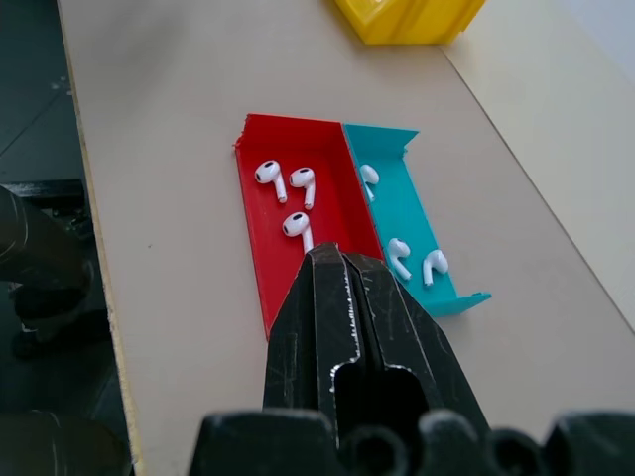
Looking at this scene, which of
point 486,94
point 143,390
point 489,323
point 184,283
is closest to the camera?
point 143,390

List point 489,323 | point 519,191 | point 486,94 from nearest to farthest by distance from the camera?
point 489,323
point 519,191
point 486,94

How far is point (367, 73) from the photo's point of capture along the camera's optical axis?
1.289 feet

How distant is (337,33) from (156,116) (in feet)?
0.759

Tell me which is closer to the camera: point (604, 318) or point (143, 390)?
point (143, 390)

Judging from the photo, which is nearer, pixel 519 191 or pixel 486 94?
pixel 519 191

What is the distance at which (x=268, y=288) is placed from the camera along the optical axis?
0.241 meters

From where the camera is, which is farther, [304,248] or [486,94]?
[486,94]

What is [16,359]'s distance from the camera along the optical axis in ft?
2.607

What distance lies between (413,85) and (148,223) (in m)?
0.308

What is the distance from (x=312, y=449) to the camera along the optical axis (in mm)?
45

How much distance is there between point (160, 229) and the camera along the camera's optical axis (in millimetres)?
239

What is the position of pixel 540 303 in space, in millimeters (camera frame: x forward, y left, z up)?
(313, -184, -54)

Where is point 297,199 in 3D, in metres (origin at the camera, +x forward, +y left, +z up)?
(0.280, 0.011, 0.026)

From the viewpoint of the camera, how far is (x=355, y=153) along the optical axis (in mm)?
324

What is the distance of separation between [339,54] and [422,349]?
0.388 meters

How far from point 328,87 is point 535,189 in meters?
0.230

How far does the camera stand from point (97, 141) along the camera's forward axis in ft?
0.831

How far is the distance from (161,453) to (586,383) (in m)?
0.294

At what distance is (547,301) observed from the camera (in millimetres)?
317

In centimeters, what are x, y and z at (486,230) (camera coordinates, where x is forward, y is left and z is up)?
(33.7, -15.0, 0.5)

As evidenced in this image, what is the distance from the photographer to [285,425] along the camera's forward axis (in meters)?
0.047

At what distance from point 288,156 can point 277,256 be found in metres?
0.085
